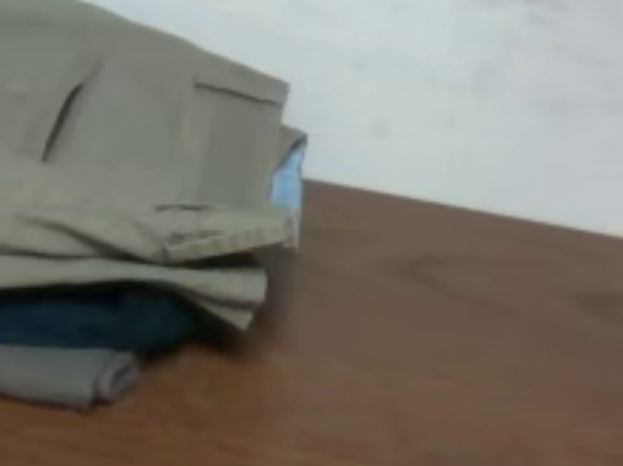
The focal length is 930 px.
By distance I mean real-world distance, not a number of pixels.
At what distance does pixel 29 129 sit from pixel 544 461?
0.27 meters

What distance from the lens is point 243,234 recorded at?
1.216 feet

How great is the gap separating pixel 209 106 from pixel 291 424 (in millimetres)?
183

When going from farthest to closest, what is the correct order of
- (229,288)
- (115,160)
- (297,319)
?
(297,319)
(115,160)
(229,288)

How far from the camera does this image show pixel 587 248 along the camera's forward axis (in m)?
0.60

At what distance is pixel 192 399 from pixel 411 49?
268 millimetres

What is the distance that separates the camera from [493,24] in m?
0.55

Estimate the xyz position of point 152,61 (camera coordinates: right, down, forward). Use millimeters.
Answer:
(-85, -91, 505)

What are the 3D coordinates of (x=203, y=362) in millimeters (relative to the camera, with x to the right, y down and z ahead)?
(-49, 60, 420)

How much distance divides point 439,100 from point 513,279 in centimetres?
11.9

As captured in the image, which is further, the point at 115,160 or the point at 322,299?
the point at 322,299

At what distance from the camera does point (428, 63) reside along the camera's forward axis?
1.848ft

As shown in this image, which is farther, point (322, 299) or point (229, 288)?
point (322, 299)

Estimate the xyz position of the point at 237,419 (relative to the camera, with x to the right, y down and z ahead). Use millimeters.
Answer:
(-31, 79, 388)

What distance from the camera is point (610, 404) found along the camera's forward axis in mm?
446

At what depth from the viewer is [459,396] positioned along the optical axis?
432 mm

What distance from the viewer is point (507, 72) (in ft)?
1.85

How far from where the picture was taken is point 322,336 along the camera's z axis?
456 mm

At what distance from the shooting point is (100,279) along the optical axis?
358 mm

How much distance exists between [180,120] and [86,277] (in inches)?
5.52

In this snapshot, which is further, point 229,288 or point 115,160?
point 115,160

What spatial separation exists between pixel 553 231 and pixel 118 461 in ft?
1.19

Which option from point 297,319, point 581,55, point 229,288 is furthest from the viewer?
point 581,55
